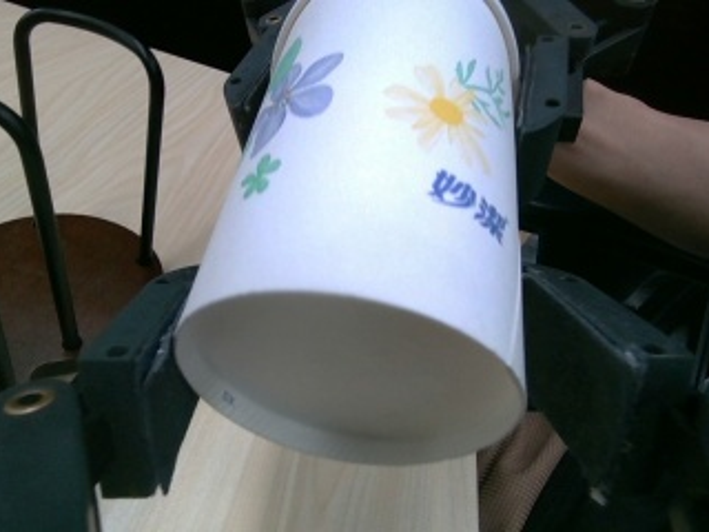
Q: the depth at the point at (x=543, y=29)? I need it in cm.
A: Approximately 13.4 cm
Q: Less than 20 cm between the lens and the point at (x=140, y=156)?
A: Nope
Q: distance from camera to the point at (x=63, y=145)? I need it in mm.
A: Approximately 334 mm
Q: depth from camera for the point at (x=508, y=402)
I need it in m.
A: Approximately 0.070 m
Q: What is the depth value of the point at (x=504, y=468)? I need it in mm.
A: Approximately 300 mm
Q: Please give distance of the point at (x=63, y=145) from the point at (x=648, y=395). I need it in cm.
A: Approximately 38.4 cm
